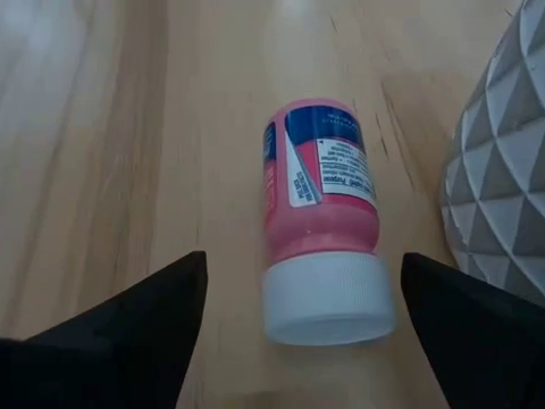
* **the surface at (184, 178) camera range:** 165 mm
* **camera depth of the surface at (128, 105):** 193 mm
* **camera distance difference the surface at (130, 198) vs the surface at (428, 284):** 70 mm
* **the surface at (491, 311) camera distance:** 69 mm
